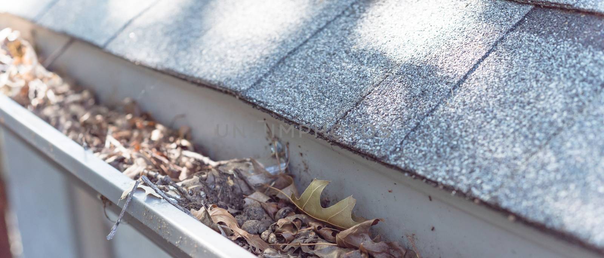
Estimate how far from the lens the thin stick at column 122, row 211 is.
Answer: Depth: 600 mm.
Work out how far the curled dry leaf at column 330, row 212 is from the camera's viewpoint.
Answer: Somewhere near 602 mm.
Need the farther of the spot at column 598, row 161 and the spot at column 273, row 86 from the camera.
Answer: It would be the spot at column 273, row 86.
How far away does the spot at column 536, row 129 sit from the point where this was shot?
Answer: Depth: 508 mm.
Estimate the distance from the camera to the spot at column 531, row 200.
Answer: Looks like 477 mm.
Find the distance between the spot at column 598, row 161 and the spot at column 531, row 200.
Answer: Just about 53 mm.
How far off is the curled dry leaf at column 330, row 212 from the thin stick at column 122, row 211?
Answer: approx 178 mm
